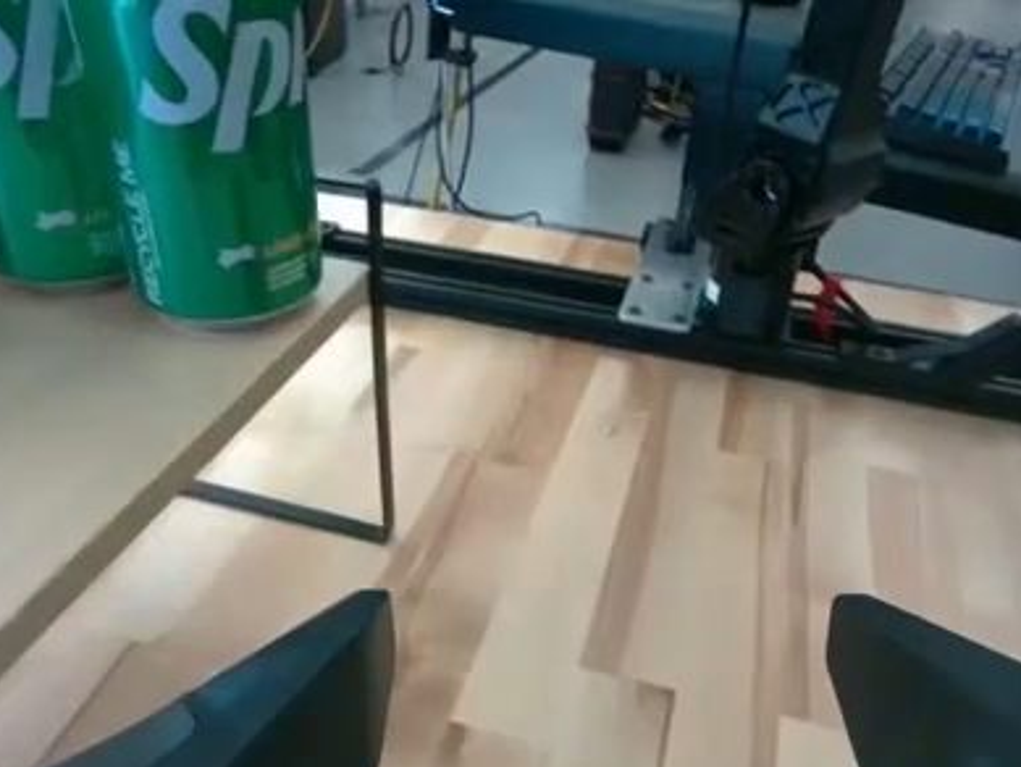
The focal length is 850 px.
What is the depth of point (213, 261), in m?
0.27
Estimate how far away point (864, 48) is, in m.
0.45
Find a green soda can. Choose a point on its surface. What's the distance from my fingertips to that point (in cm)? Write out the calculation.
Where the fingertips would meet: pixel (613, 630), depth ~ 11.0 cm
Green soda can: pixel (198, 61), depth ~ 23.6 cm
Ahead = object depth - fingertip depth = 23.6 - 11.0 = 12.6 cm
Right of the fingertips ~ -10.4 cm
Down from the fingertips ~ -13.6 cm
Straight-line distance = sqrt(ahead**2 + right**2 + down**2) = sqrt(12.6**2 + (-10.4)**2 + (-13.6)**2) = 21.3 cm
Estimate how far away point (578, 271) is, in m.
0.63
